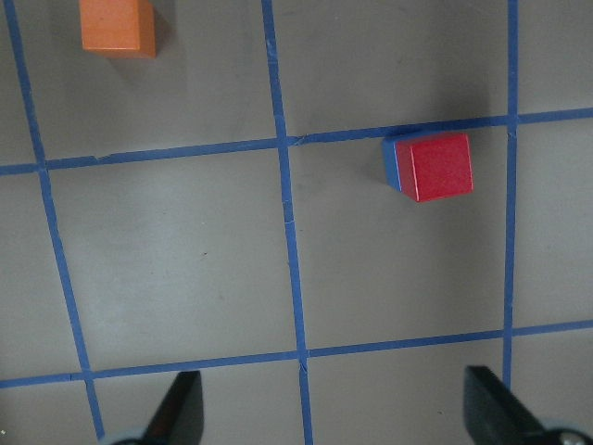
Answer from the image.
Along the tool's pointing axis, how far past the tip is the red block near (433, 161)?
A: 41.8 centimeters
B: 20.2 centimeters
C: 9.8 centimeters
Answer: B
does the tool need to go right to center on the red block near (433, 161)
A: No
B: Yes
Answer: B
